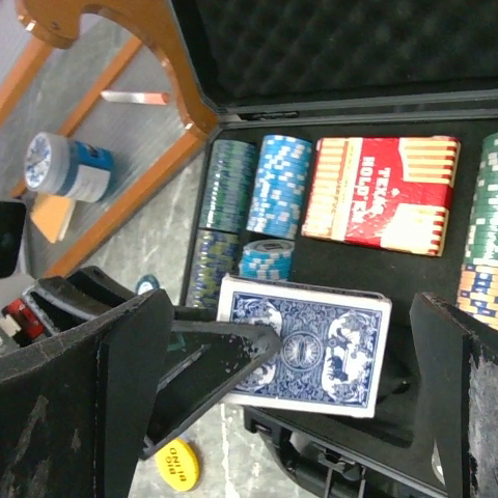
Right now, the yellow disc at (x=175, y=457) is 33.8 centimeters from the gripper tips.
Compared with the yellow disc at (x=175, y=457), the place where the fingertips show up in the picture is higher.
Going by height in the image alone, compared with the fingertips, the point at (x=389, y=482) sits lower.
